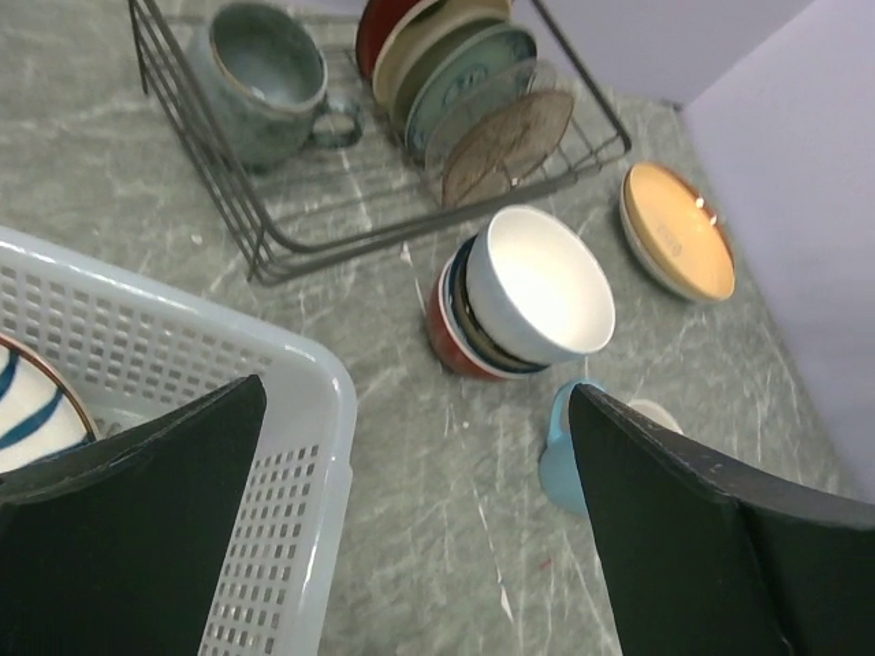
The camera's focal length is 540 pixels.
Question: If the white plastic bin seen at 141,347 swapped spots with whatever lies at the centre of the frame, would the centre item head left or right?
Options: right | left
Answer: left

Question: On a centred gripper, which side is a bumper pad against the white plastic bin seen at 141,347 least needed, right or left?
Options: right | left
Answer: right

